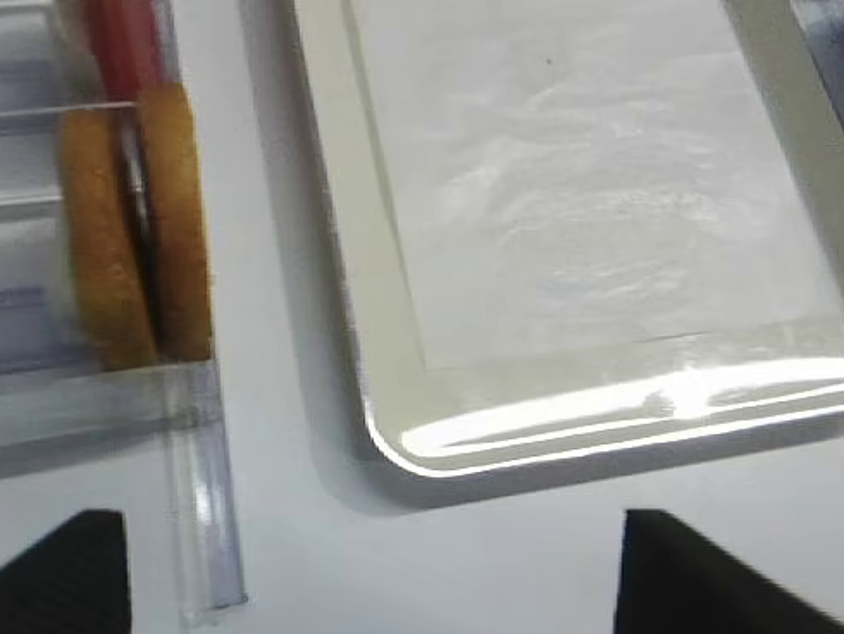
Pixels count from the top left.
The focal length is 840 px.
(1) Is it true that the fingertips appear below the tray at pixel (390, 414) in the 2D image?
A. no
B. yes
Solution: B.
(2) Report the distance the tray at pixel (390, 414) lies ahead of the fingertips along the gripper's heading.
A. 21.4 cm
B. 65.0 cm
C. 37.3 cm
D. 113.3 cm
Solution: A.
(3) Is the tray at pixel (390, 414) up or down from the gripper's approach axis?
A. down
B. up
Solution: A.
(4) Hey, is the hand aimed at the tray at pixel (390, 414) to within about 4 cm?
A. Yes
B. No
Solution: B.
